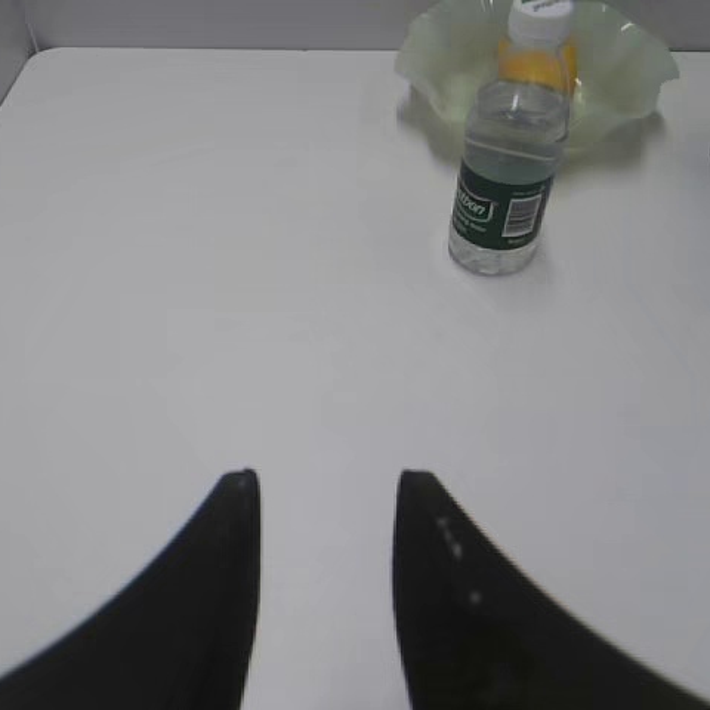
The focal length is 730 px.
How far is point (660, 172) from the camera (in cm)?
56.0
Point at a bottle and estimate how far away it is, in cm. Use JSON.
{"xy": [518, 124], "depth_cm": 40.8}
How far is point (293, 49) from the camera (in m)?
0.69
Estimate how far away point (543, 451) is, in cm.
39.7
